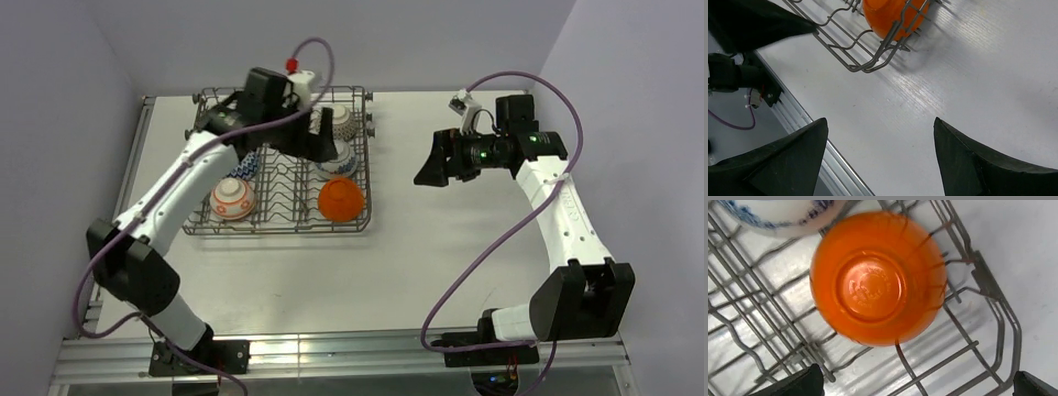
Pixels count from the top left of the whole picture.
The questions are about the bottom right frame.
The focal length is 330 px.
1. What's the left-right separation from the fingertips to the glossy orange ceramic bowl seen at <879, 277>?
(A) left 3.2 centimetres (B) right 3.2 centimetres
A
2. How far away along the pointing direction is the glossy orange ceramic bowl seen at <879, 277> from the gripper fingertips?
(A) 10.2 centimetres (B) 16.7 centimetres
A
